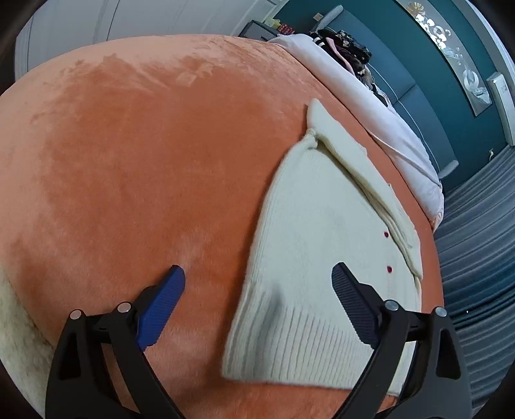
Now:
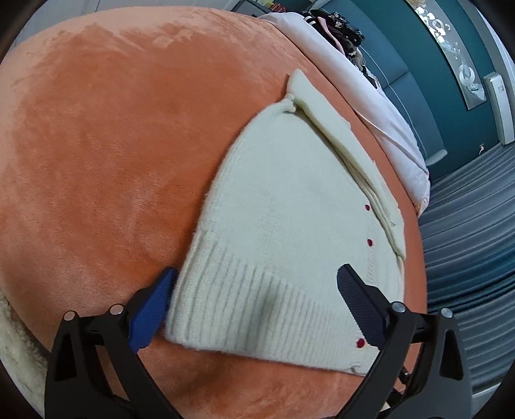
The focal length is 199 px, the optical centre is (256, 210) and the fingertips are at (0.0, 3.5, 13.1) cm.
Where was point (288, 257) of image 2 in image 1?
[320, 293]
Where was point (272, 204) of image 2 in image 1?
[305, 247]
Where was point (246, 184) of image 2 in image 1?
[283, 232]
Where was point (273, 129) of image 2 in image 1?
[299, 170]
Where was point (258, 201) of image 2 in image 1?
[294, 247]
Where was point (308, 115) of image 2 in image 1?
[329, 149]
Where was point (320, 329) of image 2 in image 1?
[347, 355]
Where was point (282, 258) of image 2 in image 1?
[315, 296]
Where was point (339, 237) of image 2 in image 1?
[361, 267]
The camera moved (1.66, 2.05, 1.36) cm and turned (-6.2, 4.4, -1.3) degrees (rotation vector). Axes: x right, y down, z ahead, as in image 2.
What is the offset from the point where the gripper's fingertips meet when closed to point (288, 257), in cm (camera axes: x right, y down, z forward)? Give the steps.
Match in image 1: (320, 293)
Lens distortion: too large to triangulate
Estimated depth ≈ 15.3 cm
Right of the camera = (x − centre x) × depth ÷ focal length = (288 − 256) × 15.3 ÷ 199 = 2.5 cm
Down from the camera = (y − centre y) × depth ÷ focal length = (257 − 210) × 15.3 ÷ 199 = 3.6 cm
Offset = (right, down, depth) − fingertips = (2.5, 3.6, 15.3) − (0.0, 3.5, 13.1) = (2.5, 0.1, 2.2) cm
Between the fingers? no
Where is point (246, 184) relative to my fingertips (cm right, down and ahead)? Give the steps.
Match in image 1: (283, 232)
Lens distortion: small
Corrected for the turn = (283, 232) rotated by (6.2, -4.4, 1.3) degrees = (267, 211)
Parallax in y = 211 − 184 = 27 px
Pixels from centre = 211 − 210 = 1 px
Depth = (focal length × move down − pixels from centre × move ahead) ÷ parallax = (199 × 2.05 − 1 × 1.36) ÷ 27 = (407.95 − 1.36) ÷ 27 = 406.59 ÷ 27 = 15.1 cm
Right of the camera = (x − centre x) × depth ÷ focal length = (246 − 256) × 15.1 ÷ 199 = -0.8 cm
Down from the camera = (y − centre y) × depth ÷ focal length = (184 − 210) × 15.1 ÷ 199 = -2.0 cm
Offset = (right, down, depth) − fingertips = (-0.8, -2.0, 15.1) − (0.0, 3.5, 13.1) = (-0.8, -5.5, 2.0) cm
Between the fingers? no
